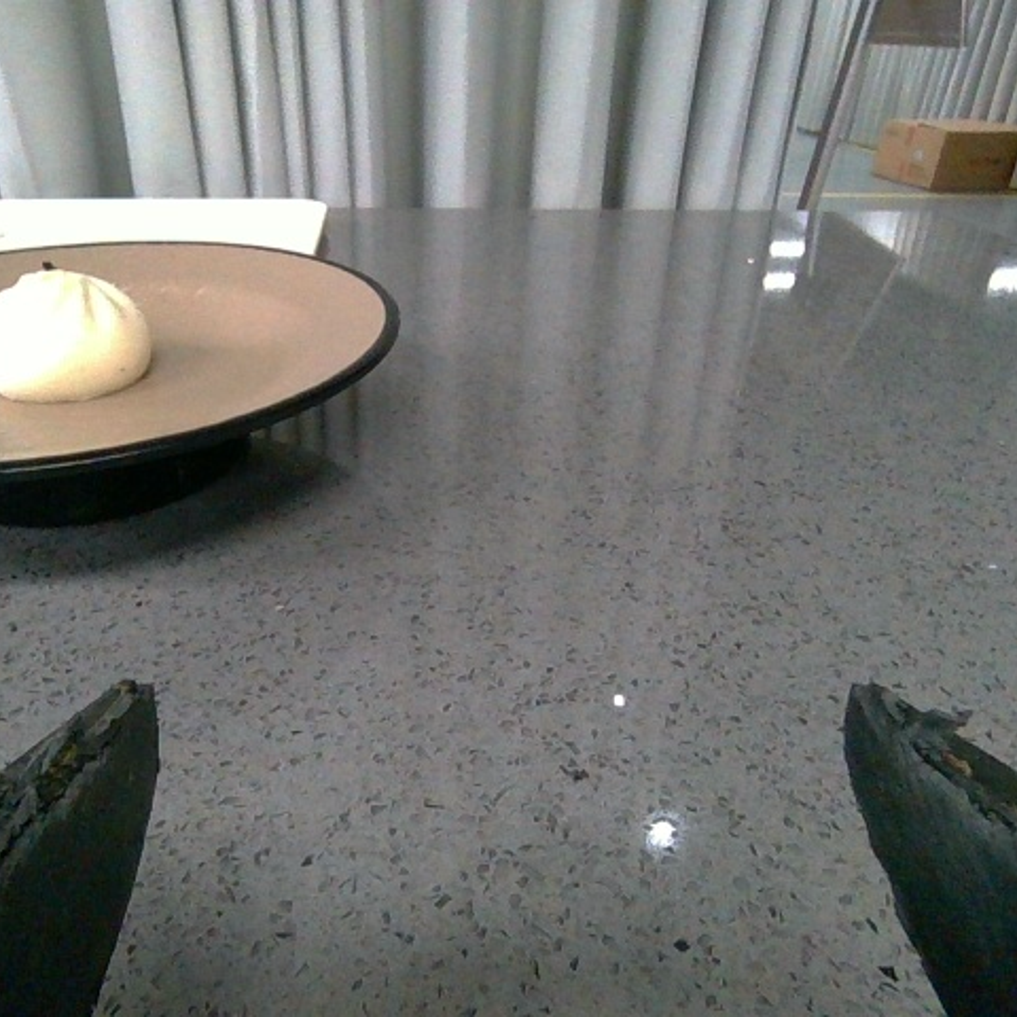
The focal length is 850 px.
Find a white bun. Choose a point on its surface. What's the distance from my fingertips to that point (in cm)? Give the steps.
Where the fingertips would meet: at (482, 708), depth ≈ 10.0 cm
White bun: at (60, 337), depth ≈ 27.2 cm
Ahead = object depth - fingertip depth = 27.2 - 10.0 = 17.2 cm
Right of the fingertips ≈ -12.3 cm
Down from the fingertips ≈ -8.1 cm
Distance = √(ahead² + right² + down²) = √(17.2² + (-12.3)² + (-8.1)²) = 22.6 cm
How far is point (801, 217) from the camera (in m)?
0.676
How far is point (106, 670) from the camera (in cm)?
20.4
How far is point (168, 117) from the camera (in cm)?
66.0
